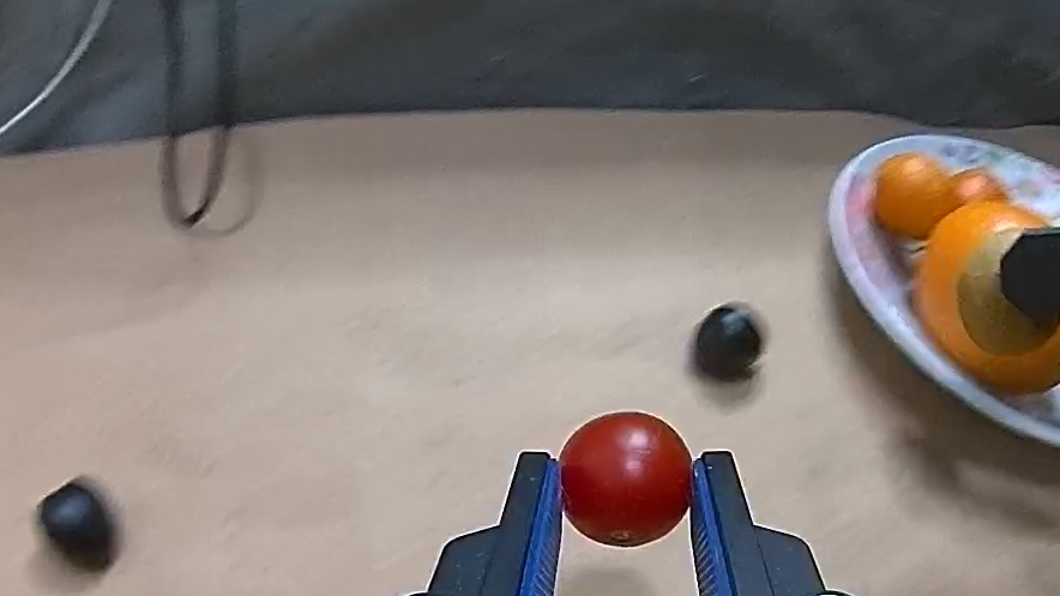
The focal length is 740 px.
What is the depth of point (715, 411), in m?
0.228
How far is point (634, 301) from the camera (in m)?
0.256
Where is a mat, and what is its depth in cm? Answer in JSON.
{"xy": [354, 329], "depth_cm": 22.4}
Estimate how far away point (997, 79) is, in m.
0.399
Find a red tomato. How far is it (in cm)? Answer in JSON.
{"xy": [626, 479], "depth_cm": 11.8}
